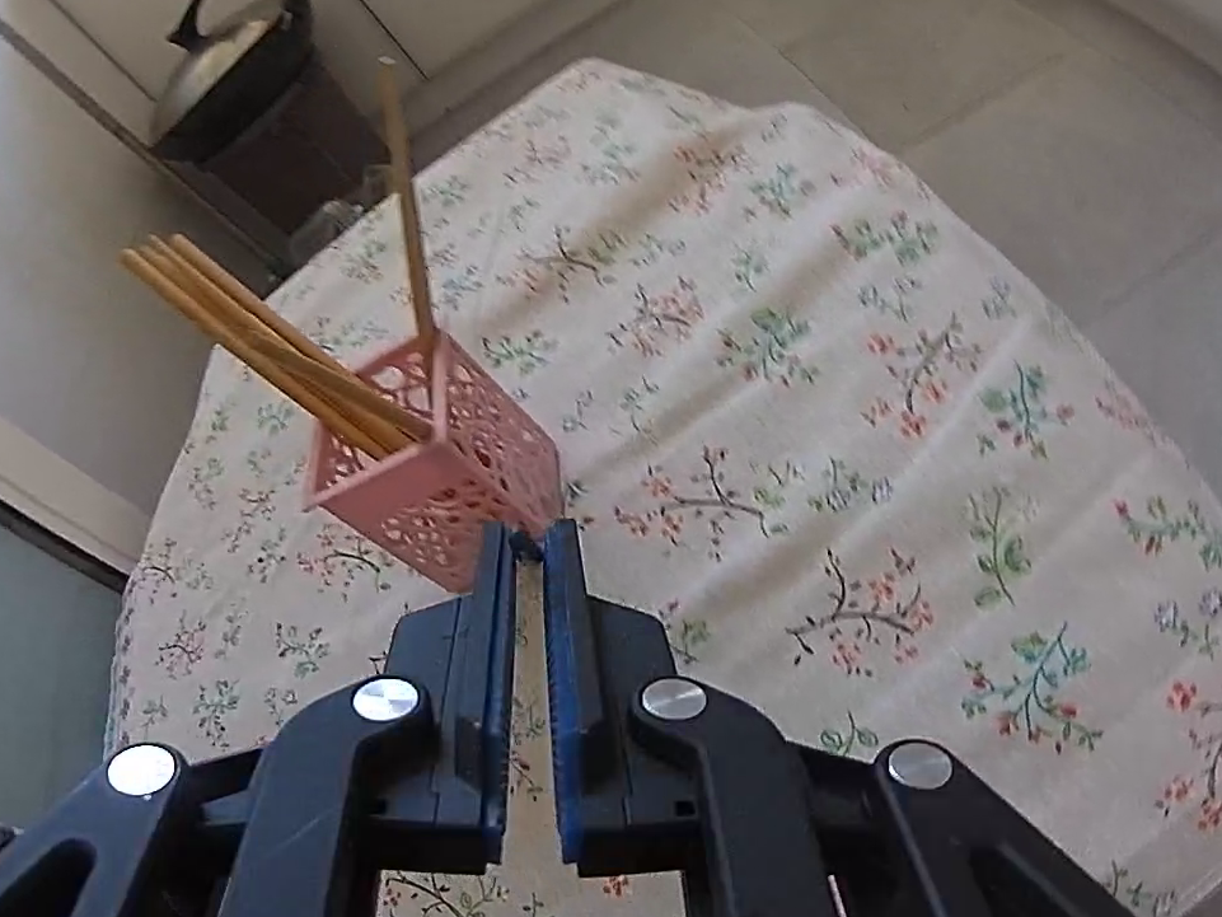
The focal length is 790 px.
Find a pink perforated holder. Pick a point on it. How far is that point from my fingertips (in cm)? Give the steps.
Where the fingertips would meet: pixel (536, 570), depth: about 12.9 cm
Pink perforated holder: pixel (426, 504), depth: about 33.2 cm
Forward = object depth - fingertip depth = 33.2 - 12.9 = 20.3 cm
Right of the fingertips: about -4.6 cm
Down from the fingertips: about 2.8 cm
Straight-line distance = sqrt(forward^2 + right^2 + down^2) = sqrt(20.3^2 + (-4.6)^2 + 2.8^2) = 21.0 cm
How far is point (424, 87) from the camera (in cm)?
133.9
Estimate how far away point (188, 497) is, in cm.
58.7
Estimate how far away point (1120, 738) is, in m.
0.180
